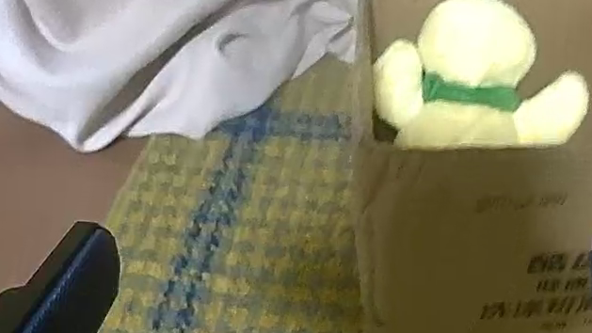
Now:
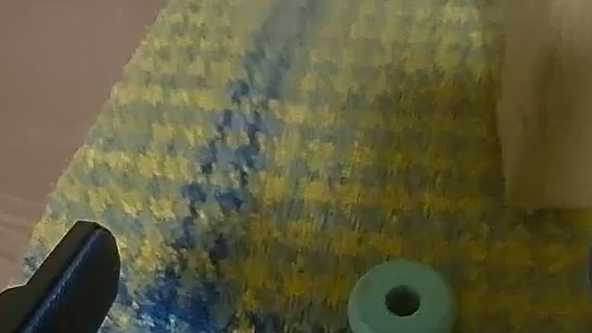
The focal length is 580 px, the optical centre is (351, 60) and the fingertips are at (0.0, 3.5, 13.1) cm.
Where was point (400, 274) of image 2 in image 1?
out of view
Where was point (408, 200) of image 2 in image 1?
out of view
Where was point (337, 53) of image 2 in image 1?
[255, 233]
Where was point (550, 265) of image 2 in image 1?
out of view
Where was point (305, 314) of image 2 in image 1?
out of view
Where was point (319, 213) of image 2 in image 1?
out of view
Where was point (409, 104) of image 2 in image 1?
[306, 279]
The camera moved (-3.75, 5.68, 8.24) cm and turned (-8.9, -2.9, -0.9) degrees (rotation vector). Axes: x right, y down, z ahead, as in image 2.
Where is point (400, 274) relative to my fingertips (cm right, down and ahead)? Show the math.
In image 1: out of view, so can't triangulate
Depth ≈ 17.7 cm
Right of the camera ≈ 1.6 cm
Down from the camera ≈ 6.9 cm
From the fingertips = (right, down, depth) - fingertips = (1.6, 6.9, 17.7) - (0.0, 3.5, 13.1) = (1.6, 3.4, 4.6) cm
Between the fingers? no
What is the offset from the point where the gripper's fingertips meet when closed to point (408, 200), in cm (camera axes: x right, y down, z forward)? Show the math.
In image 1: out of view, so can't triangulate
Depth ≈ 21.6 cm
Right of the camera ≈ 2.2 cm
Down from the camera ≈ 5.4 cm
From the fingertips = (right, down, depth) - fingertips = (2.2, 5.4, 21.6) - (0.0, 3.5, 13.1) = (2.2, 1.9, 8.5) cm
Between the fingers? no
